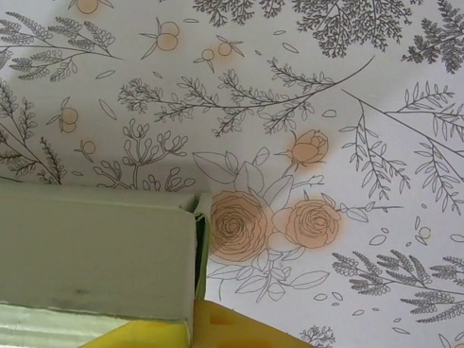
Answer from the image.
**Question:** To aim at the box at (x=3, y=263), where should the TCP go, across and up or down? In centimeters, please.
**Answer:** left: 4, up: 2

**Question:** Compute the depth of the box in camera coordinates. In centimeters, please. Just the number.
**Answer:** 9

